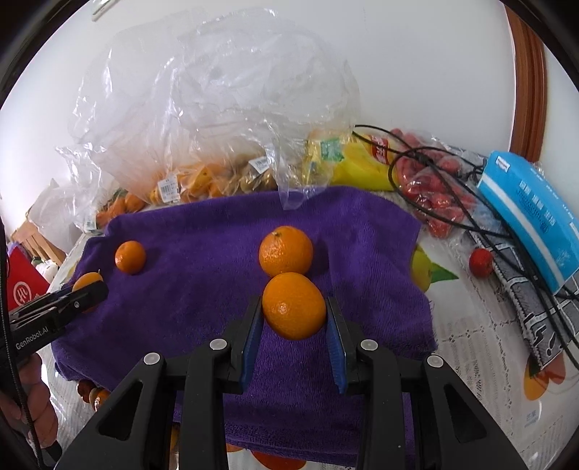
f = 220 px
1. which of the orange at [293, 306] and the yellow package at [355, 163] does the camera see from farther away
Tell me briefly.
Probably the yellow package.
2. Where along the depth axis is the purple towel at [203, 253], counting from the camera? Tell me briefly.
21.9 centimetres, roughly.
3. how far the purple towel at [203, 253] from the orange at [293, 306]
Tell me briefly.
roughly 15.3 centimetres
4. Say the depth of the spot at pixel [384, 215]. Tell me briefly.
Maybe 17.9 centimetres.
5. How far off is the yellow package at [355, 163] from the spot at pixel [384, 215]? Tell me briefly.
Straight line: 9.1 centimetres.
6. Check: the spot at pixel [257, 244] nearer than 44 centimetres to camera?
Yes.
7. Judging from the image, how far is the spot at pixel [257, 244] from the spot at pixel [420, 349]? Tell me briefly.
It's about 16.8 centimetres.
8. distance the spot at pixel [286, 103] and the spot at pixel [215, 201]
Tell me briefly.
About 12.6 centimetres.
